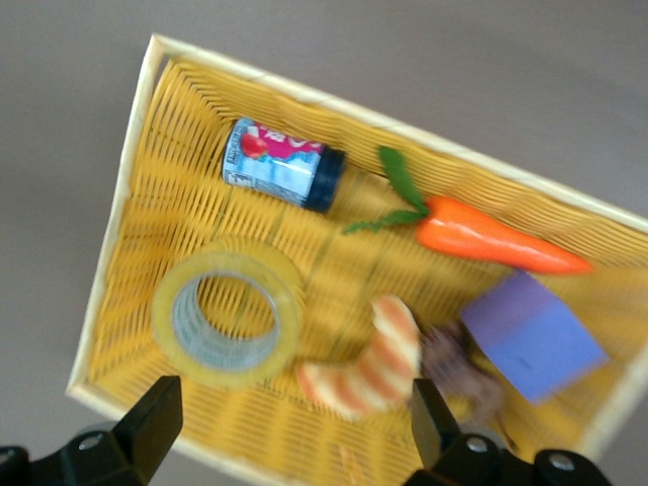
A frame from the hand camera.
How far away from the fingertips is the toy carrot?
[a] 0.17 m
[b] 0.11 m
a
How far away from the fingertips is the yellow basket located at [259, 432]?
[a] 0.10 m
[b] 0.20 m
b
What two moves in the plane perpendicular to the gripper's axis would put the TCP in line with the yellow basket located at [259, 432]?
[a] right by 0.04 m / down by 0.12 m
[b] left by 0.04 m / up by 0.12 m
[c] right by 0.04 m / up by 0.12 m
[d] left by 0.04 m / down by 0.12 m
d
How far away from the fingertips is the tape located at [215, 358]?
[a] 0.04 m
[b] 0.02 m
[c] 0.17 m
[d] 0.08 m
c
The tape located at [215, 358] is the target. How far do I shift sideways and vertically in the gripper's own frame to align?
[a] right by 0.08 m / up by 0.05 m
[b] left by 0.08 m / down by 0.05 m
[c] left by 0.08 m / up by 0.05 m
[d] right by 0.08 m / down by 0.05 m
b
